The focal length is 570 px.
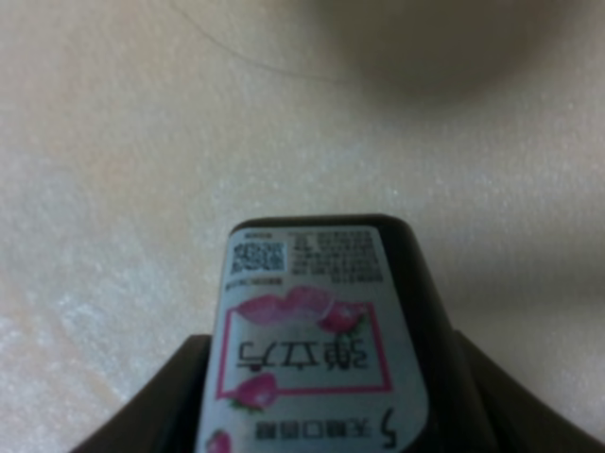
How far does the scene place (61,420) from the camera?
6.81 inches

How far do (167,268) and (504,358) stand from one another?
0.100 metres

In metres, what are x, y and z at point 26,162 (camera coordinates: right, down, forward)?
(-0.069, -0.017, 0.145)

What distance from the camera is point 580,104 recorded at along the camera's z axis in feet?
0.464

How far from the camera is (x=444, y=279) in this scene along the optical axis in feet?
0.518

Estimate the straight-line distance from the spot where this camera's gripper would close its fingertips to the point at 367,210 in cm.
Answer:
4.9

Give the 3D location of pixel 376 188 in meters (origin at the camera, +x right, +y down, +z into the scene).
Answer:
(0.020, -0.011, 0.148)

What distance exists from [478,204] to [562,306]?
4.1 centimetres

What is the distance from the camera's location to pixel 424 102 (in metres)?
0.141

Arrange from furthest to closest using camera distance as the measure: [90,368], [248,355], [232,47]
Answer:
[90,368], [232,47], [248,355]

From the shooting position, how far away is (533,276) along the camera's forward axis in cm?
15.8

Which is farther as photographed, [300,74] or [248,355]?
[300,74]

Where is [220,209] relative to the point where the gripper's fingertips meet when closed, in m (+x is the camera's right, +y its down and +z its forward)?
(-0.026, -0.036, 0.030)

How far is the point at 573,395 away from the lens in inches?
6.80

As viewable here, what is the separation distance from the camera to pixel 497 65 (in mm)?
138

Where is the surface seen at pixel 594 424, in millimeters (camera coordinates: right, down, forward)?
(90, 60, 177)

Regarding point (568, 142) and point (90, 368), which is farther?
point (90, 368)

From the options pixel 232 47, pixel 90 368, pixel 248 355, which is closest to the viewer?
pixel 248 355

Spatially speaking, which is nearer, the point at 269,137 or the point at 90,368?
the point at 269,137

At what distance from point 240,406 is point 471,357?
0.046 m

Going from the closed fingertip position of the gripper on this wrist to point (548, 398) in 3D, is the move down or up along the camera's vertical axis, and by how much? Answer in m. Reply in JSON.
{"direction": "down", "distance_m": 0.020}

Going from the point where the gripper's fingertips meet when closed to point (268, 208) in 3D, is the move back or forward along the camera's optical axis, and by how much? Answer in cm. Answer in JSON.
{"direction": "forward", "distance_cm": 3.0}

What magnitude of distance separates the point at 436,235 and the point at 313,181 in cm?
3.6

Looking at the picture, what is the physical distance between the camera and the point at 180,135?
0.468 ft

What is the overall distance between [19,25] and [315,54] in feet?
0.226

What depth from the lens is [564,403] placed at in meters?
0.174

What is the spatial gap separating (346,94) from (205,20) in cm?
3.7
